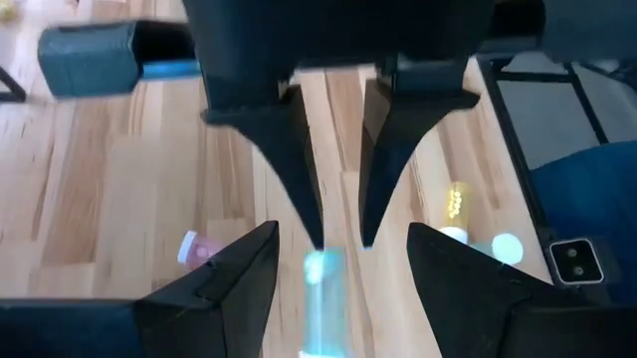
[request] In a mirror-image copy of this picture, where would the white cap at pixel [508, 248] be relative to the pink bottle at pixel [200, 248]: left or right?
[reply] left
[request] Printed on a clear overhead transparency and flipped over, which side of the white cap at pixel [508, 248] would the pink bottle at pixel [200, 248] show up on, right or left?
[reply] right
